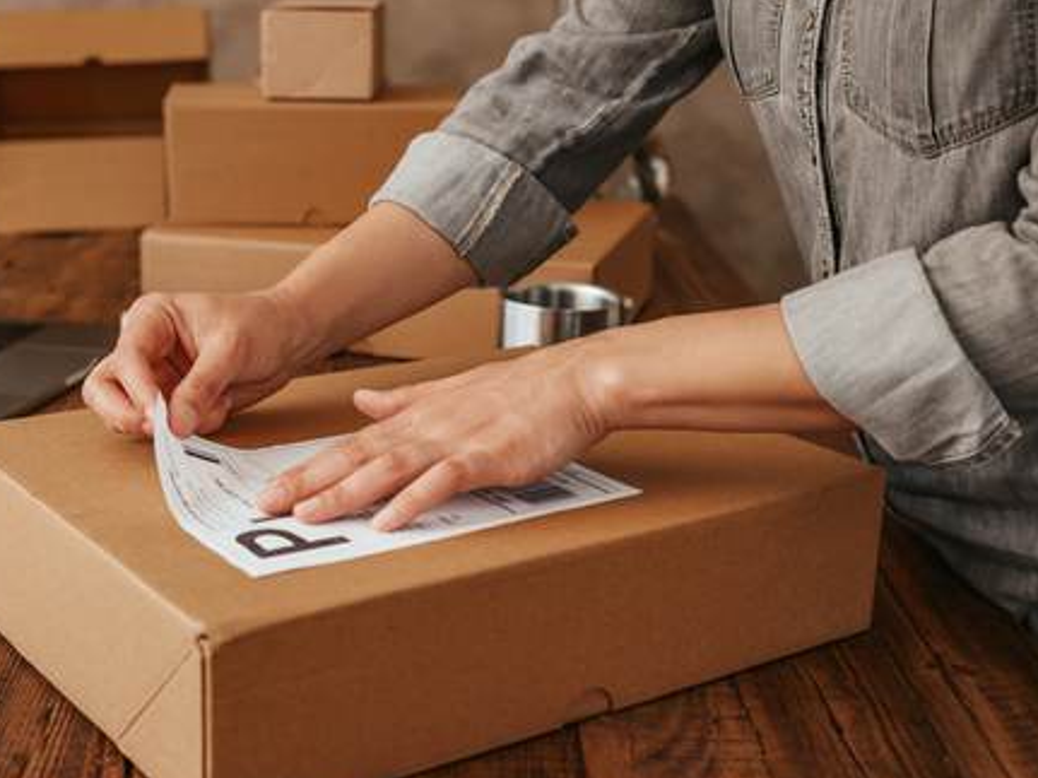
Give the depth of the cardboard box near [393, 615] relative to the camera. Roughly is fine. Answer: Around 44 inches.
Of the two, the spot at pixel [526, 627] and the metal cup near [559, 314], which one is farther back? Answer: The metal cup near [559, 314].
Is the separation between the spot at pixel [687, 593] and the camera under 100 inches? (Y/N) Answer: Y.
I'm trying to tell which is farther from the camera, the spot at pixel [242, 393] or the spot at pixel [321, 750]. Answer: The spot at pixel [242, 393].
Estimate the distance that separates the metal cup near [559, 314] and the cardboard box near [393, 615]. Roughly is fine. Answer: Around 20 inches.
